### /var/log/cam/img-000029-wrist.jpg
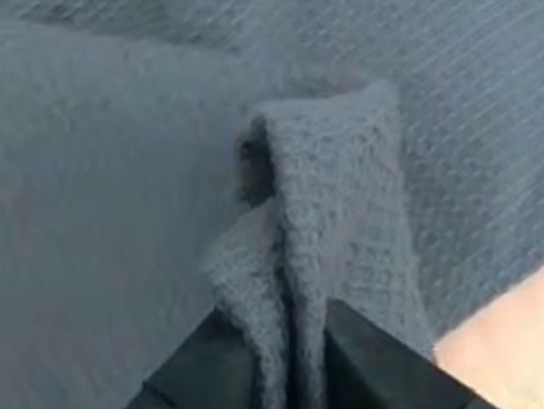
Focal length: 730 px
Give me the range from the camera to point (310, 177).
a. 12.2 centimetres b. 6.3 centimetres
a

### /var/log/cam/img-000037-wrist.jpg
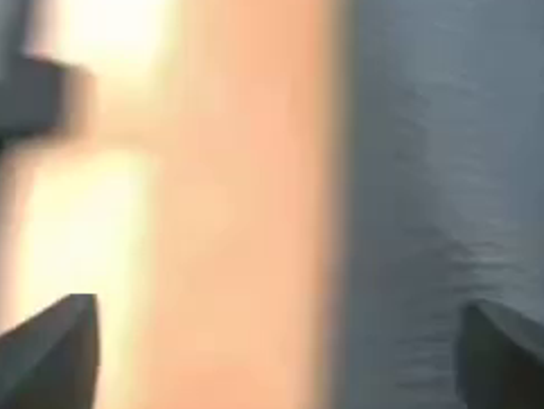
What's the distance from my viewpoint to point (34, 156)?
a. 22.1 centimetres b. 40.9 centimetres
a

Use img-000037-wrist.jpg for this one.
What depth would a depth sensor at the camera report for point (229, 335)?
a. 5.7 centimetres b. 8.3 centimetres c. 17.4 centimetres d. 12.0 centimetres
c

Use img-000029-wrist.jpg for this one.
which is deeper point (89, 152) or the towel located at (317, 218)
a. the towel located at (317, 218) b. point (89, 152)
b

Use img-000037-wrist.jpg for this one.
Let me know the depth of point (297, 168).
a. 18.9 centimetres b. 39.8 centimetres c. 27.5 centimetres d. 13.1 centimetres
a

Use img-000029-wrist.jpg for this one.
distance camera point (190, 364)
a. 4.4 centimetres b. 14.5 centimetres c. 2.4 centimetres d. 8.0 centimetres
d

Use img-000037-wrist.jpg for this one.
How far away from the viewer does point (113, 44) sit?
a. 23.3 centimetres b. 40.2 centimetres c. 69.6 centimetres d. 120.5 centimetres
a

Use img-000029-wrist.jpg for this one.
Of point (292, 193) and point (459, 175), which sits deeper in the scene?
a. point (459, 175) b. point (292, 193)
a

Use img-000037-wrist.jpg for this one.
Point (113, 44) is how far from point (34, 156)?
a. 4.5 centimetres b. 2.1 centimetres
a

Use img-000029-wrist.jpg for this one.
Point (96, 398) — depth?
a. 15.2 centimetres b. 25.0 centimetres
a

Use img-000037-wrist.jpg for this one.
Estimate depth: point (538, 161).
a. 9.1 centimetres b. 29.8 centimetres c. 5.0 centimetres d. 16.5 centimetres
d

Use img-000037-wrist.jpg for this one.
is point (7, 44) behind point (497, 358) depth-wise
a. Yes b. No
a

